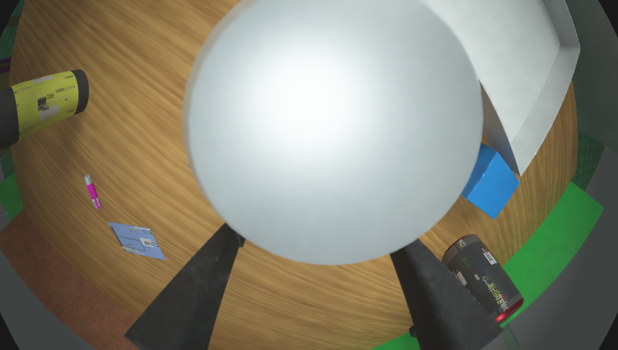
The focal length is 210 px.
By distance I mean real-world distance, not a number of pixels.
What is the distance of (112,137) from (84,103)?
2.14 inches

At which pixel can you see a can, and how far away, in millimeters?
(332, 125), 37 millimeters

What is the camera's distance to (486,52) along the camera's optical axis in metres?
0.114

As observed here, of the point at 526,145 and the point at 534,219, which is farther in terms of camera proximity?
the point at 534,219

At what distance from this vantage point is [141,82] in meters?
0.120

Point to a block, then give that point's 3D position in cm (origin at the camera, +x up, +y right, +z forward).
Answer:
(490,182), at (-0.7, 16.0, 13.7)

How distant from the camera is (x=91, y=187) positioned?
15.3 centimetres

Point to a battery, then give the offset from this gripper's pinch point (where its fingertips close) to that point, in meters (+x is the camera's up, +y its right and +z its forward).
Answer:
(92,191), offset (0.012, -0.260, 0.015)

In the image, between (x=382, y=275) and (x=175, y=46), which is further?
(x=382, y=275)

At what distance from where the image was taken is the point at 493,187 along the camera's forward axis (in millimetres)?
140

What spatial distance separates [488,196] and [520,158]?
2.43 inches

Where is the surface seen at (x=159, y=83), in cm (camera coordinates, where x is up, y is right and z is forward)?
(7.1, -11.6, 12.4)

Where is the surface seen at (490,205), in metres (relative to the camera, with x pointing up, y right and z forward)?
(-0.029, 0.177, 0.150)

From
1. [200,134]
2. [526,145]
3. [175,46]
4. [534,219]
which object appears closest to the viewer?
[200,134]

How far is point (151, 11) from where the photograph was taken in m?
0.095

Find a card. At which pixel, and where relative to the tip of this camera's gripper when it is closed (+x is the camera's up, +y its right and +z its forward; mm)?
[137,240], offset (-52, -222, 56)

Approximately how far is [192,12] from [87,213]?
30.3cm

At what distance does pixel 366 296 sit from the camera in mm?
256

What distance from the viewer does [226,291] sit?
0.240 m

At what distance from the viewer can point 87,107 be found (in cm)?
12.0

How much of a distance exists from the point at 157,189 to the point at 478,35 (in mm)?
322
